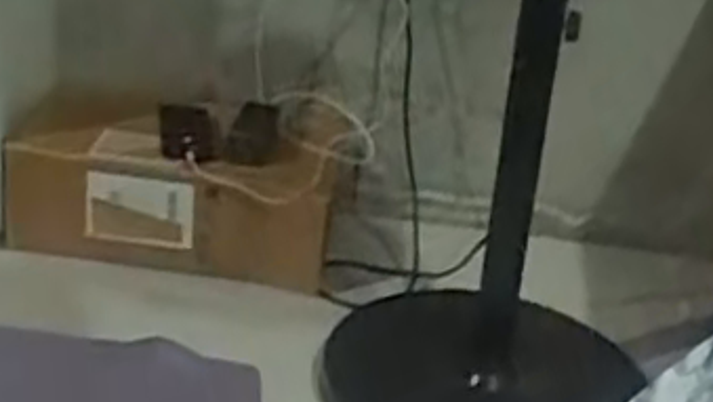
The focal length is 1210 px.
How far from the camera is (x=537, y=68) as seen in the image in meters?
1.524

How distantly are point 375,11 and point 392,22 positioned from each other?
26.8cm

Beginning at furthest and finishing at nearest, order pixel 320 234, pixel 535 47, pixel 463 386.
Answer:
pixel 320 234 > pixel 463 386 > pixel 535 47

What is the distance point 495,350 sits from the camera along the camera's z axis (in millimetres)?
1683

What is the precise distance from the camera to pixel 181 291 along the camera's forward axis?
1.821 meters

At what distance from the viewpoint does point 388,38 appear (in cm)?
201.7

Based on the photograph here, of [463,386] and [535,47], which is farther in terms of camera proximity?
[463,386]

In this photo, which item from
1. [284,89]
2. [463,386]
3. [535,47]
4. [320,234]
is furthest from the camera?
[284,89]

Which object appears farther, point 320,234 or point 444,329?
point 320,234

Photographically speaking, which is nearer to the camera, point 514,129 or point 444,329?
point 514,129

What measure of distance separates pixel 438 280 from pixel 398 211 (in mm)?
371

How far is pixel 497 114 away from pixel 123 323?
958 millimetres

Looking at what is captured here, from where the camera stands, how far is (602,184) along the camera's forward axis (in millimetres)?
2102

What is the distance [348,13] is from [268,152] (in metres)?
0.309

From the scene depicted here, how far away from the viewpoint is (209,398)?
2.067 ft

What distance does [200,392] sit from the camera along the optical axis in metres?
0.632

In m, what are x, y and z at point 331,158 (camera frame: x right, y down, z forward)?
(-0.043, -0.071, 2.039)

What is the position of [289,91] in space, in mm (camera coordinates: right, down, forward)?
(-123, -200, 2213)

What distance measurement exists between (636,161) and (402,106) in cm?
41.9

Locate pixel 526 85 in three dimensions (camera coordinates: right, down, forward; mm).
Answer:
(212, -144, 1515)

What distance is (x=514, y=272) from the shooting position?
1722 millimetres

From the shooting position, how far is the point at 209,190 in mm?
1902

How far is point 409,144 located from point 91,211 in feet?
1.943
